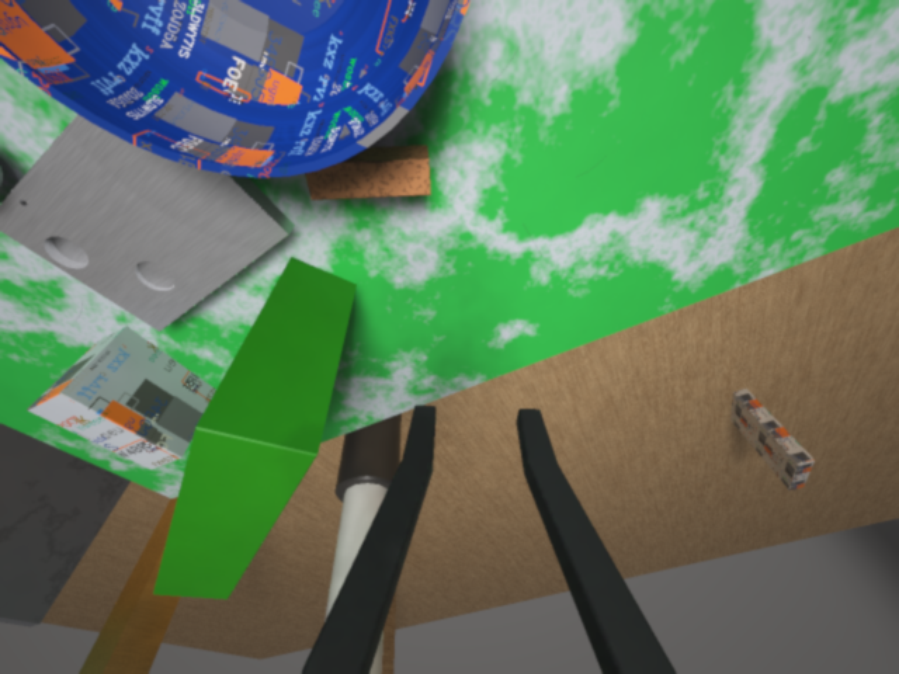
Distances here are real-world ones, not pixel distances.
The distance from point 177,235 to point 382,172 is 160 millimeters.
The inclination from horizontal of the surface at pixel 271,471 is 0 degrees.
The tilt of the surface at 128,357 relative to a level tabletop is 90 degrees.
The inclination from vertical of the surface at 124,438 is 90 degrees.
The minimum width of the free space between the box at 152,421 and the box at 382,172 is 232 millimeters.
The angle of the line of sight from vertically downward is 40 degrees.
